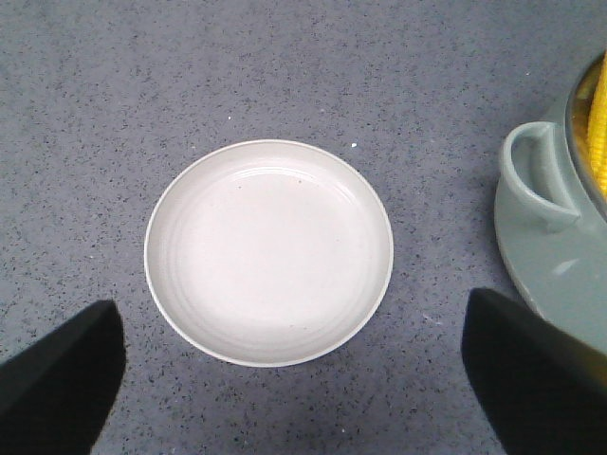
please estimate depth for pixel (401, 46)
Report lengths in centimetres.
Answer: Depth: 52.5 cm.
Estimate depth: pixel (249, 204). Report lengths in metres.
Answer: Approximately 0.408 m.
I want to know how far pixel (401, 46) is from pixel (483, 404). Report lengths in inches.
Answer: Looks like 18.7 in.
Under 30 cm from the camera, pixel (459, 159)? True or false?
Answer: false
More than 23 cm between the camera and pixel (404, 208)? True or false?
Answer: true
